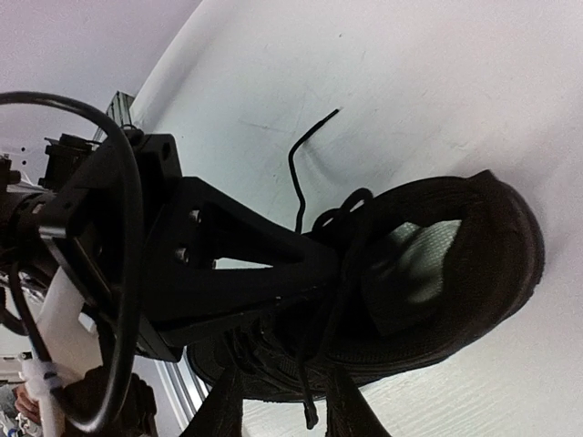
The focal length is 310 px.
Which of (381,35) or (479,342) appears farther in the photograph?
(381,35)

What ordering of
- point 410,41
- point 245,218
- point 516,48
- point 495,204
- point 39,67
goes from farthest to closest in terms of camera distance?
point 39,67 > point 410,41 > point 516,48 > point 245,218 > point 495,204

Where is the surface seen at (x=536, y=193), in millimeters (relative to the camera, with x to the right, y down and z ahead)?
(160, -16, 154)

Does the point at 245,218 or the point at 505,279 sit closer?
the point at 505,279

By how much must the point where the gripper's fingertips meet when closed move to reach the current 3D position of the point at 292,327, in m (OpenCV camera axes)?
(0.002, 0.000, 0.049)

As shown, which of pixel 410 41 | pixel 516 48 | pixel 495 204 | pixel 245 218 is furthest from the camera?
pixel 410 41

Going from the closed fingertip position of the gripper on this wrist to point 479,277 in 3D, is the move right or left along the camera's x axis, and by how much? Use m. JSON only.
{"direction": "right", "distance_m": 0.062}

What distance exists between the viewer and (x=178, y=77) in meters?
0.443

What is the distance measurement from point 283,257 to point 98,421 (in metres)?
0.098

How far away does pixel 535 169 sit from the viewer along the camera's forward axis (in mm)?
156

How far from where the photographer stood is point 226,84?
360mm

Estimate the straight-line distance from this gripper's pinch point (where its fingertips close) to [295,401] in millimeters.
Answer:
134

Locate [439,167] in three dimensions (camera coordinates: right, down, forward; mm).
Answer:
(107, -36, 198)

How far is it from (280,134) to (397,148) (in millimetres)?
119

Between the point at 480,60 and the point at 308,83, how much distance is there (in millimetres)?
158

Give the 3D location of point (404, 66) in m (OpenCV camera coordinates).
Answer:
(0.096, -0.123, 0.221)

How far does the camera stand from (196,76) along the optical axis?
41.0cm

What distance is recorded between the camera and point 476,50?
0.602ft

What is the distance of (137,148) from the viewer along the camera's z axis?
0.375 ft

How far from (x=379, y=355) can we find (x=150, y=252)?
0.336 ft

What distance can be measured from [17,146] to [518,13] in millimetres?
855

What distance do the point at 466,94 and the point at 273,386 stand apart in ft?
0.798

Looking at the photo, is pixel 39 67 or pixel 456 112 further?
pixel 39 67

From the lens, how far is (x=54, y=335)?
3.45 inches

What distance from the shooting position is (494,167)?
174 mm

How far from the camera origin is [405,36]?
221 millimetres

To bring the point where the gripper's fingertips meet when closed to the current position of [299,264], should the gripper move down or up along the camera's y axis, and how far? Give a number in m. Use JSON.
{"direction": "up", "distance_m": 0.033}
